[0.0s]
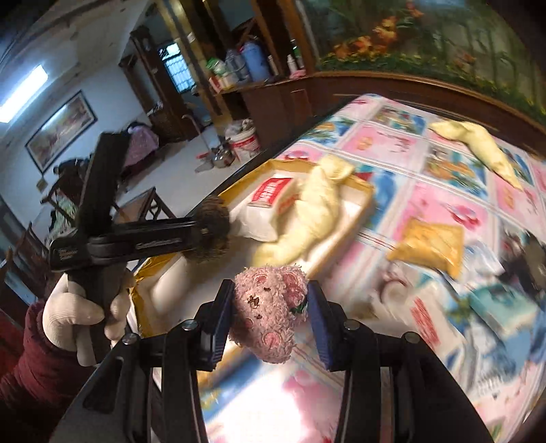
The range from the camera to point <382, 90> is thirty-four inches.
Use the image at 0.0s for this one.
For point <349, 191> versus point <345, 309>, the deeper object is point <349, 191>.
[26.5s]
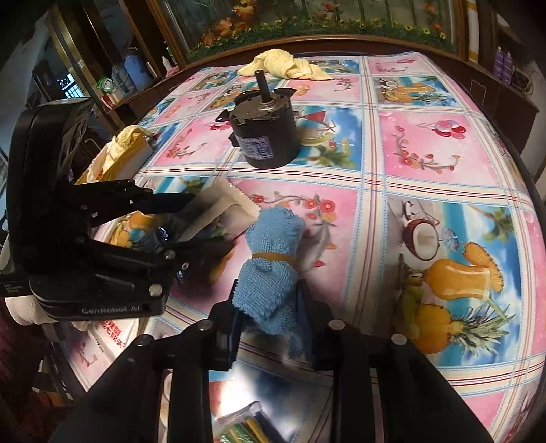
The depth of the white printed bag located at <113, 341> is five inches.
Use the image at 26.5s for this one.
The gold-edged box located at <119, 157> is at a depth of nine inches.
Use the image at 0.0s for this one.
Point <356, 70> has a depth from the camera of thirty-five inches.
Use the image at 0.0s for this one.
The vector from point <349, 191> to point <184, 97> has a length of one hundred eighty-three inches.
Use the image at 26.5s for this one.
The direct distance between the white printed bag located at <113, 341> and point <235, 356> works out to six inches.
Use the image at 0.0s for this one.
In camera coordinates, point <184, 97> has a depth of one hundred thirty-seven inches.
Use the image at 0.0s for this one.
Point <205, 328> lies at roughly three inches from the camera.
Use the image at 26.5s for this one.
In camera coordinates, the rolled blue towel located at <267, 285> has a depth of four inches.
